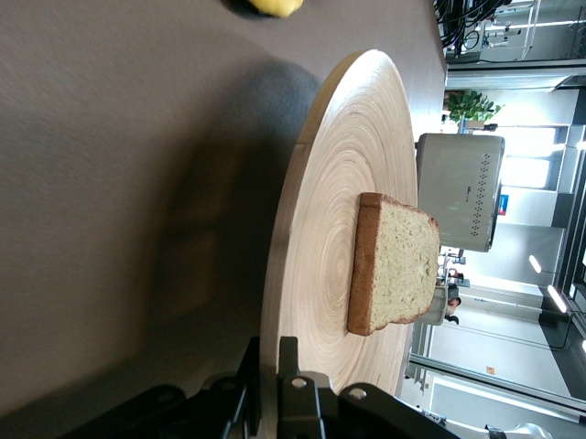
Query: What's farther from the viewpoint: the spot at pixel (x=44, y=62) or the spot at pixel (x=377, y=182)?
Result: Ranking the spot at pixel (x=44, y=62) and the spot at pixel (x=377, y=182) by depth, the farther comes out as the spot at pixel (x=377, y=182).
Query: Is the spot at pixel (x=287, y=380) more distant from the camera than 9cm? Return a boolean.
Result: true
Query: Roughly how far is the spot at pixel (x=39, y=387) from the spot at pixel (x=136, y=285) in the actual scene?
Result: The 3D distance between the spot at pixel (x=39, y=387) and the spot at pixel (x=136, y=285) comes to 4.0cm.
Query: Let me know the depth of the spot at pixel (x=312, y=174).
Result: Relative to the camera, the spot at pixel (x=312, y=174) sits at a depth of 19.3cm.
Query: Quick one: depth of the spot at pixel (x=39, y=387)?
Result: Along the camera's viewing axis, the spot at pixel (x=39, y=387) is 10.2cm out.
